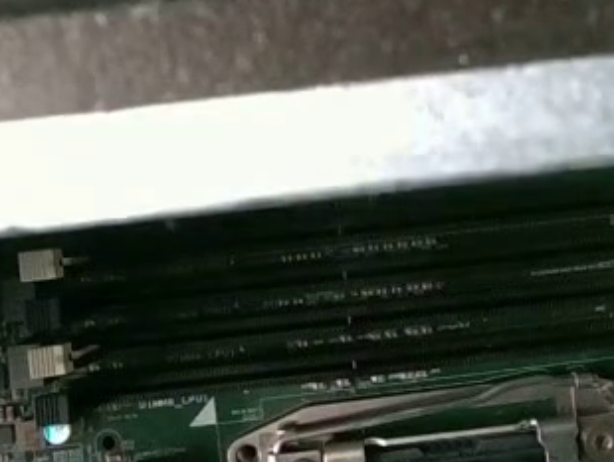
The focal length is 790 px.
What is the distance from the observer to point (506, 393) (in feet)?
0.592

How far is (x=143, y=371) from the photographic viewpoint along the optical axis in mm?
189

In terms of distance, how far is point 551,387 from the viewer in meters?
0.179

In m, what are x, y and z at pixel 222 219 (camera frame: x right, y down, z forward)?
(-0.019, -0.003, 0.187)

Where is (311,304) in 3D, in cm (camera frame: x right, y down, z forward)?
(0.2, 1.7, 18.5)

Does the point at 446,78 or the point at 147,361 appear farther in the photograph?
the point at 147,361

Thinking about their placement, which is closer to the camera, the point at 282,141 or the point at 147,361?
the point at 282,141

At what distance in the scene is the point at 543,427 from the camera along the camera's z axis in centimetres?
17.5

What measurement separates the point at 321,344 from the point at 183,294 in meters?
0.034

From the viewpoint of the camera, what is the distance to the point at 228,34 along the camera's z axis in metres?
0.037

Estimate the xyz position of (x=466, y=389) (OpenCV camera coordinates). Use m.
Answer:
(0.037, 0.037, 0.181)

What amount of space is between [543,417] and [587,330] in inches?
0.89

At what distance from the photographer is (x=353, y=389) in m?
0.186

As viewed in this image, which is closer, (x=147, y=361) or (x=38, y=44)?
(x=38, y=44)

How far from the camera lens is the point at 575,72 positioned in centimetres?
3.5

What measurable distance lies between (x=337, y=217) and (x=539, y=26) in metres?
0.149

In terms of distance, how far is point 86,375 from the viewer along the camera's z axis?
187 millimetres

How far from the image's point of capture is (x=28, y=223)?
3.9cm
